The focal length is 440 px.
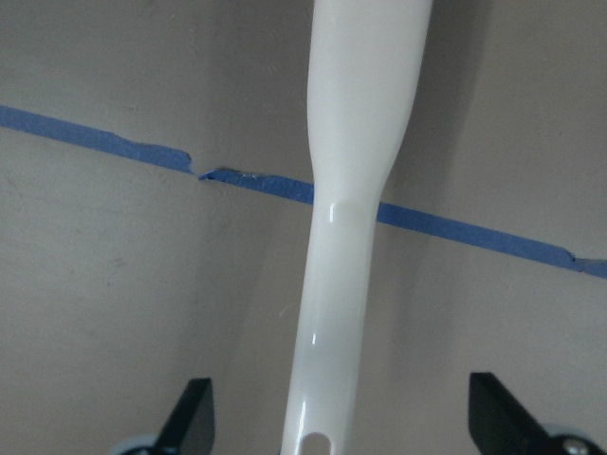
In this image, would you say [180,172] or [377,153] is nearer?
[377,153]

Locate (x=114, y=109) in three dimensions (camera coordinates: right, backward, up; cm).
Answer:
(-8.9, -20.5, 5.6)

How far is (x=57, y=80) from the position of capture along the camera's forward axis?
0.666ft

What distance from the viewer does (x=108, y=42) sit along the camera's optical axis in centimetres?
19.8

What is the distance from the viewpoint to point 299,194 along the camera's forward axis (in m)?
0.212

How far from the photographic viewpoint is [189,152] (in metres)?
0.209

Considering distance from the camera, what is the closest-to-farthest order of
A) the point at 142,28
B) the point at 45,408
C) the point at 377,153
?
1. the point at 377,153
2. the point at 142,28
3. the point at 45,408

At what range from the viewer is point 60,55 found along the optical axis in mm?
200

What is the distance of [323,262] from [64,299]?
159 mm

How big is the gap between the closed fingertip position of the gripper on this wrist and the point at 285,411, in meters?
0.096

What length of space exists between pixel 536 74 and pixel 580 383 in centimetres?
16.0

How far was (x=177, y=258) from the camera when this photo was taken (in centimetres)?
22.3

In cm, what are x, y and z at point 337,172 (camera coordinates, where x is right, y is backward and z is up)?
(1.1, -15.2, 1.9)

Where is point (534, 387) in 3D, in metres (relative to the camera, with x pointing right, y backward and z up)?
(0.122, -0.232, -0.084)

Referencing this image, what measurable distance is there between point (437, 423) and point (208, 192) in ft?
0.572

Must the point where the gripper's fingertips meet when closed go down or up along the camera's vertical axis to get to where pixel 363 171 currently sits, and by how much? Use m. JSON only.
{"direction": "up", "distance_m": 0.078}

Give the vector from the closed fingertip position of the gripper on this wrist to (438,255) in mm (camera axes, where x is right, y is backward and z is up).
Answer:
(54, -56, 45)

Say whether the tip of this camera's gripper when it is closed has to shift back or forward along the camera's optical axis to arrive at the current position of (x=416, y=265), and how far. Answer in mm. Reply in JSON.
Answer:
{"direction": "forward", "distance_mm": 58}

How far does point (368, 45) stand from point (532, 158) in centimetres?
10.6

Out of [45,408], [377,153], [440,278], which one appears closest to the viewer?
[377,153]

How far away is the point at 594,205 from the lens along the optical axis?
0.678 ft

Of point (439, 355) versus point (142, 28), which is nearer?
point (142, 28)

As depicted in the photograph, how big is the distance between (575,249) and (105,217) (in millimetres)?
231

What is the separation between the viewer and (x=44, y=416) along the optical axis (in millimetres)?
251

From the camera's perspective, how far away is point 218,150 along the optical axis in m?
0.208

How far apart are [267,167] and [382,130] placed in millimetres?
74
